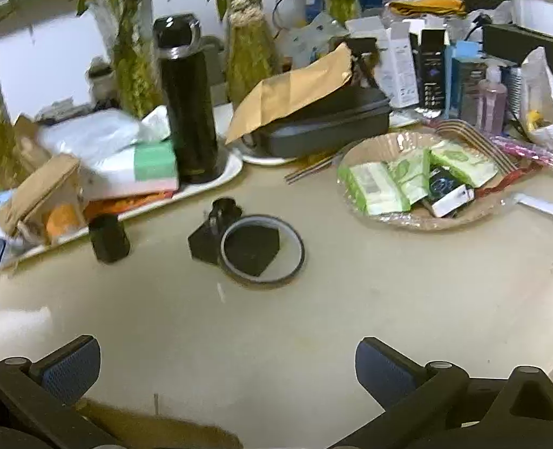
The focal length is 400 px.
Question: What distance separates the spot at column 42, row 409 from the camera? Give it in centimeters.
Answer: Looks like 6.1 centimetres.

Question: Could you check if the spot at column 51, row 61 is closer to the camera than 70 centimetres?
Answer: Nope.

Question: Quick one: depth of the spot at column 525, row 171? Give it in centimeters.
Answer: Around 44.3 centimetres.

